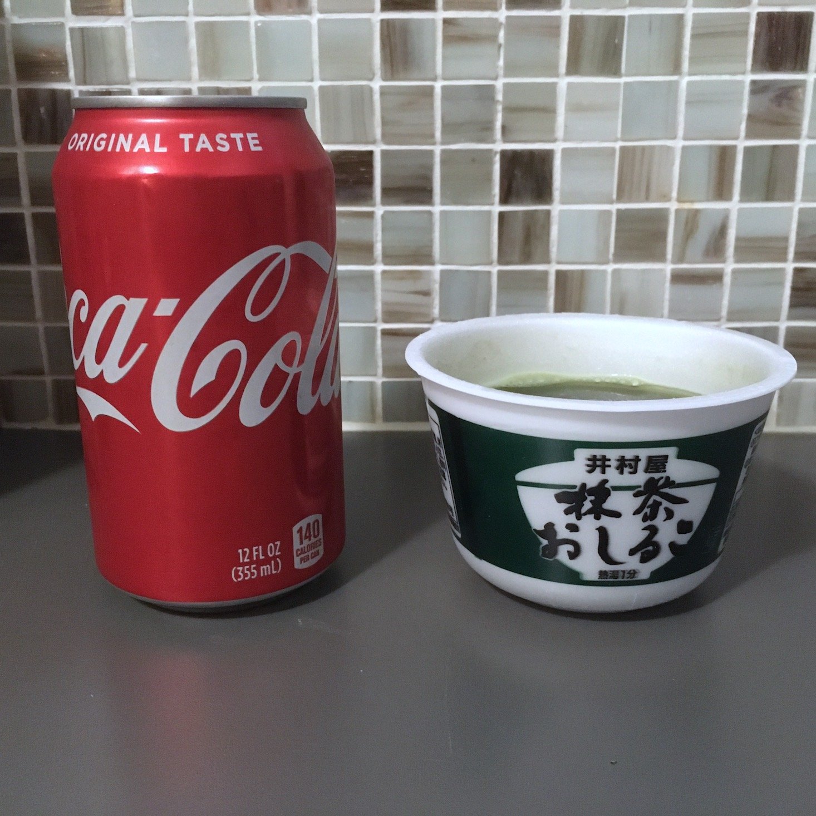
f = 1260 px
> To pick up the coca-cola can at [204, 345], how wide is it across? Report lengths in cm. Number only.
6.3
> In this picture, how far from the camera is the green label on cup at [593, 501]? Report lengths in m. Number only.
0.299
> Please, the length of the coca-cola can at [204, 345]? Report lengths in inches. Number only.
4.8
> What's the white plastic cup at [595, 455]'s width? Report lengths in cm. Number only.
7.7
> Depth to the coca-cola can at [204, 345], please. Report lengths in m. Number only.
0.296
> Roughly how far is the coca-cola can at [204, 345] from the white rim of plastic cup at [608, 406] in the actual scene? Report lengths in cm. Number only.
9.5
